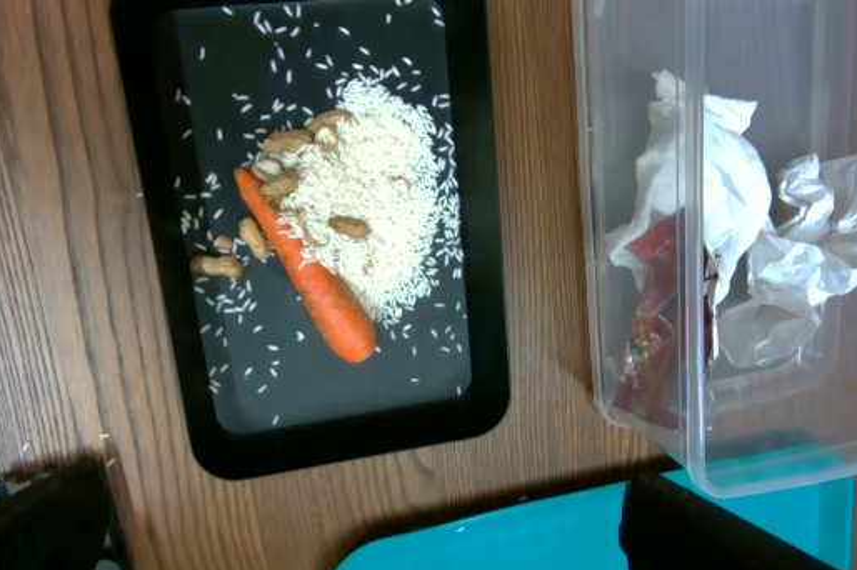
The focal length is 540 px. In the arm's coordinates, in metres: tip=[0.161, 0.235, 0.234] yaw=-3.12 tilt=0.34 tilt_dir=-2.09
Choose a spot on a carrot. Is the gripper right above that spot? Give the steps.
Carrot: at (340, 319)
Going straight down, the gripper lands at: (293, 293)
Offset right in the image ~ 0.026 m
Offset up in the image ~ -0.013 m
Image right, in the arm's axes = (cos(yaw), sin(yaw)) = (cos(-3.12), sin(-3.12)) = (-1.000, -0.022)
Image up, in the arm's axes = (-sin(yaw), cos(yaw)) = (0.022, -1.000)
Move = offset right * image right + offset up * image up = 0.026 * (-1.000, -0.022) + (-0.013) * (0.022, -1.000) = (-0.026, 0.012) m
New position = tip + move = (0.161, 0.235) + (-0.026, 0.012) = (0.135, 0.247) m
Distance to move = sqrt((-0.026)**2 + 0.012**2) = 0.029 m
Lined up (within 0.02 m)? 0.029 >= 0.02, so no
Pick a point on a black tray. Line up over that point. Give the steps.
Black tray: at (337, 410)
Going straight down, the gripper lands at: (293, 293)
Offset right in the image ~ 0.026 m
Offset up in the image ~ -0.077 m
Image right, in the arm's axes = (cos(yaw), sin(yaw)) = (cos(-3.12), sin(-3.12)) = (-1.000, -0.022)
Image up, in the arm's axes = (-sin(yaw), cos(yaw)) = (0.022, -1.000)
Move = offset right * image right + offset up * image up = 0.026 * (-1.000, -0.022) + (-0.077) * (0.022, -1.000) = (-0.028, 0.076) m
New position = tip + move = (0.161, 0.235) + (-0.028, 0.076) = (0.133, 0.311) m
Distance to move = sqrt((-0.028)**2 + 0.076**2) = 0.081 m
Lined up to begin with (within 0.02 m)? 0.081 >= 0.02, so no
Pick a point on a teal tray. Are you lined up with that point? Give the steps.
Teal tray: at (534, 550)
Going straight down, the gripper lands at: (293, 293)
Offset right in the image ~ 0.171 m
Offset up in the image ~ -0.193 m
Image right, in the arm's axes = (cos(yaw), sin(yaw)) = (cos(-3.12), sin(-3.12)) = (-1.000, -0.022)
Image up, in the arm's axes = (-sin(yaw), cos(yaw)) = (0.022, -1.000)
Move = offset right * image right + offset up * image up = 0.171 * (-1.000, -0.022) + (-0.193) * (0.022, -1.000) = (-0.175, 0.189) m
New position = tip + move = (0.161, 0.235) + (-0.175, 0.189) = (-0.014, 0.424) m
Distance to move = sqrt((-0.175)**2 + 0.189**2) = 0.258 m
Lined up (within 0.02 m)? 0.258 >= 0.02, so no
